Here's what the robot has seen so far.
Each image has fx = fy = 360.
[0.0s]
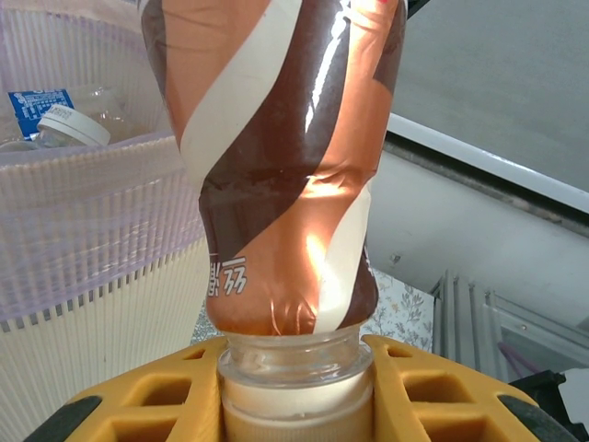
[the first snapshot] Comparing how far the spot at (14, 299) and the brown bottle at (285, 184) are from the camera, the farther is the spot at (14, 299).
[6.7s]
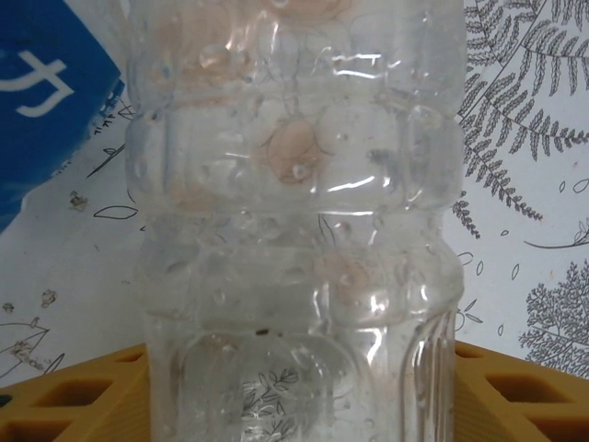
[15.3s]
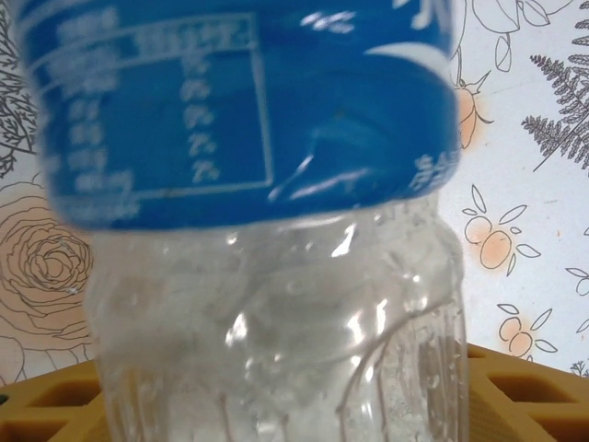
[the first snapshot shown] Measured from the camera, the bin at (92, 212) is 15.6 cm away.
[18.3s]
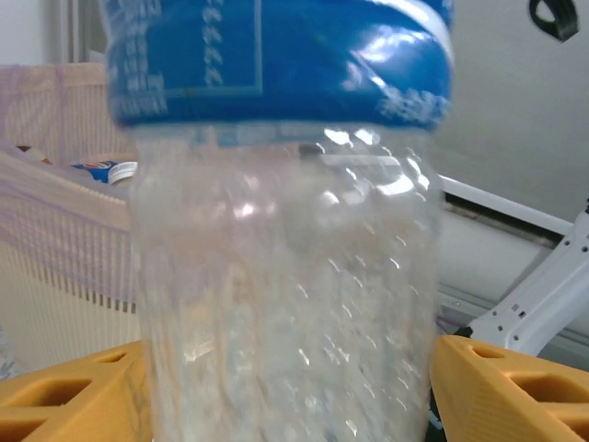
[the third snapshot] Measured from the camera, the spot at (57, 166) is 8.3 cm away.
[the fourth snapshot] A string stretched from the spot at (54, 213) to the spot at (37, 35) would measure 63.3 cm.
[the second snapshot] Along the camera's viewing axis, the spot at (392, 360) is 7.2 cm out.
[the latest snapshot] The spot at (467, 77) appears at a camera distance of 62.1 cm.
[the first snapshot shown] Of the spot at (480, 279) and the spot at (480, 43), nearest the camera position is the spot at (480, 43).
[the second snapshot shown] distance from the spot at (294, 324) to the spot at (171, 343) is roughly 2.6 cm
